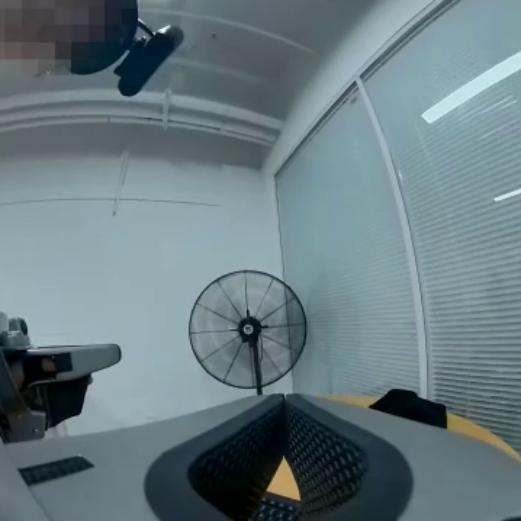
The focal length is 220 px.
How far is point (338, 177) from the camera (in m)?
1.155
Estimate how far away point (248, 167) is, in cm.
197.4
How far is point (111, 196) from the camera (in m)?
1.343
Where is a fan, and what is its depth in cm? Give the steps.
Location: (245, 318)
Edge pixels: (206, 288), (289, 371)
Size in pixels = √((289 - 206)² + (371 - 288)²) = 117 px
Actual size ≈ 74.3 cm
Depth = focal length · actual size / size in pixels = 220 · 74.3 / 117 = 139.7 cm
